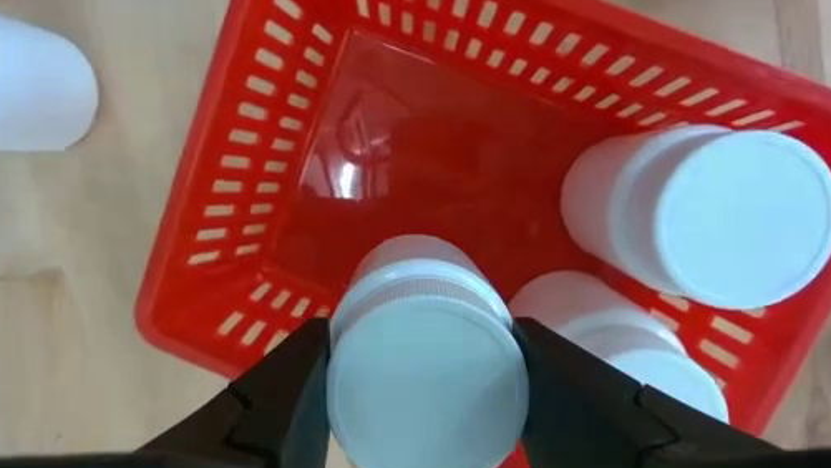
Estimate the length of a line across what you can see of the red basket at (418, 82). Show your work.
Real span ≈ 15.0 cm
Edges: (196, 116), (826, 315)
Span in pixels = sqrt((826 - 196)^2 + (315 - 116)^2) = 661 px
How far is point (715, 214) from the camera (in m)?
0.106
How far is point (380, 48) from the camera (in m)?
0.173
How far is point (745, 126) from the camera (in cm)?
13.2
